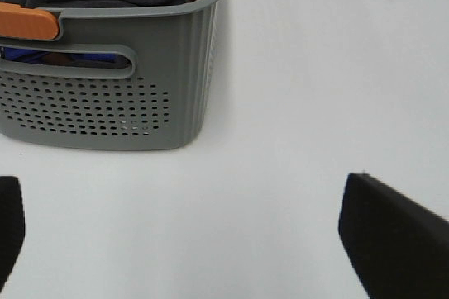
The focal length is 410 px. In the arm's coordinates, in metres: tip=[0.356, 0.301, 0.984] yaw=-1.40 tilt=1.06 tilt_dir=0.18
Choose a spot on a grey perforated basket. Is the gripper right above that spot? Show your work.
Grey perforated basket: at (97, 102)
Spot straight below the gripper: below the picture
Error right in the picture ≈ -0.073 m
Error up in the picture ≈ 0.178 m
Picture right, in the arm's axes = (cos(yaw), sin(yaw)) = (cos(-1.40), sin(-1.40)) = (0.170, -0.985)
Picture up, in the arm's axes = (-sin(yaw), cos(yaw)) = (0.985, 0.170)
Move = error right × picture right + error up × picture up = -0.073 × (0.170, -0.985) + 0.178 × (0.985, 0.170) = (0.163, 0.102) m
New position = tip + move = (0.356, 0.301) + (0.163, 0.102) = (0.519, 0.403) m
Length of the move = √(0.163² + 0.102²) = 0.192 m
Lined up (within 0.02 m)? 0.192 ≥ 0.02, so no
